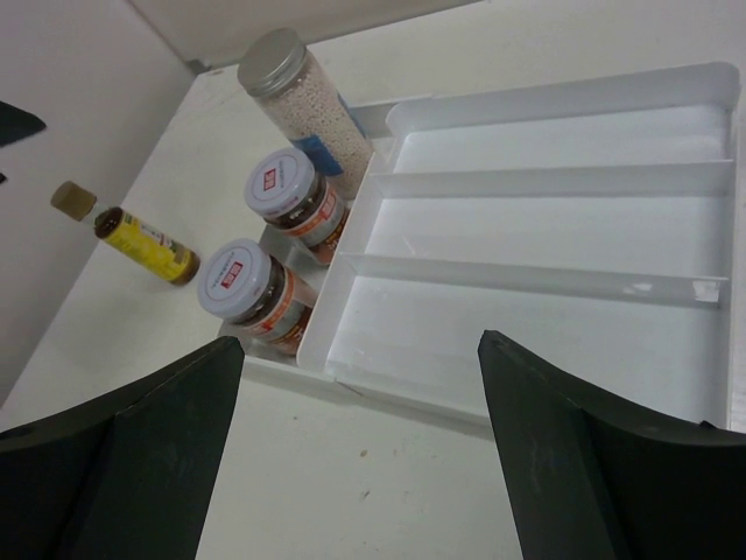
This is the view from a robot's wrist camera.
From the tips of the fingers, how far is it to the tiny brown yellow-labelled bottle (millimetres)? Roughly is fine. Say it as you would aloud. three hundred ninety-three millimetres
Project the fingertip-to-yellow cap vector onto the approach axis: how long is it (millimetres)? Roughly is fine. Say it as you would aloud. two hundred forty-four millimetres
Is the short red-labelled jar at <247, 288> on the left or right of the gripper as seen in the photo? left
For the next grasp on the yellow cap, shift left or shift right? left
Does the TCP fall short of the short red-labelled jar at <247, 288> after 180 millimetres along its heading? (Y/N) N
